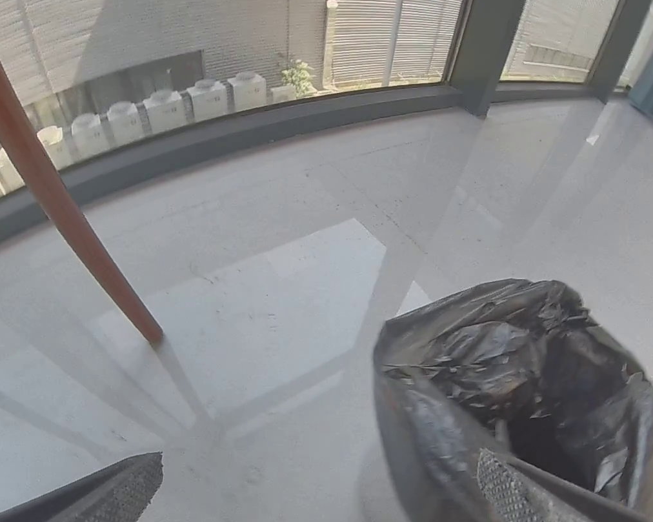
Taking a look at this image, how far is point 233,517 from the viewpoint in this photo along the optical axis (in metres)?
0.31

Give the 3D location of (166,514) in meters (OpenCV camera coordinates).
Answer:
(-0.183, 0.289, 0.295)

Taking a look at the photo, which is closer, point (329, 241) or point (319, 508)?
point (319, 508)

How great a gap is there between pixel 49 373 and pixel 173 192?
41.4 centimetres

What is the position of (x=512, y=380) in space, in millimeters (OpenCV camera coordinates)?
(119, 73, 189)

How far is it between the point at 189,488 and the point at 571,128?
1.70 meters

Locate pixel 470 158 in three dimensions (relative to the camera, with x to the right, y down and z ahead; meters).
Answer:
(0.387, -0.280, 0.861)

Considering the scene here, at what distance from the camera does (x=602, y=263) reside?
667mm

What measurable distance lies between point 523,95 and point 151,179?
1.47 meters

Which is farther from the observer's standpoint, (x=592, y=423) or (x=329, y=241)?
(x=329, y=241)

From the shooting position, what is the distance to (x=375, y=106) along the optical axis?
35.37 inches

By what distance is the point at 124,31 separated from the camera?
50.9cm

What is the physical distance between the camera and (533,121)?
1.15 metres

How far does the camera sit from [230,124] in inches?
29.14

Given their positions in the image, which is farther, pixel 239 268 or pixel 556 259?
pixel 556 259

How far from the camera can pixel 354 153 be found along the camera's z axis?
801 millimetres

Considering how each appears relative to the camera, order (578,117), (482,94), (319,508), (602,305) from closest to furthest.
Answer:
(319,508), (602,305), (482,94), (578,117)

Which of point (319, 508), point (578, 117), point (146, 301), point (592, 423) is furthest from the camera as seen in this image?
point (578, 117)

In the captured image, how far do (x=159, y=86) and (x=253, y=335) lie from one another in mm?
563

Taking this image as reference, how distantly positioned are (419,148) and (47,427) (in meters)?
0.96

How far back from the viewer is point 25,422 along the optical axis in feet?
1.07

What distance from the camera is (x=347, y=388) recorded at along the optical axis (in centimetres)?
42.6

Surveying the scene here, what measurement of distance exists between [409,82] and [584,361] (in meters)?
1.03
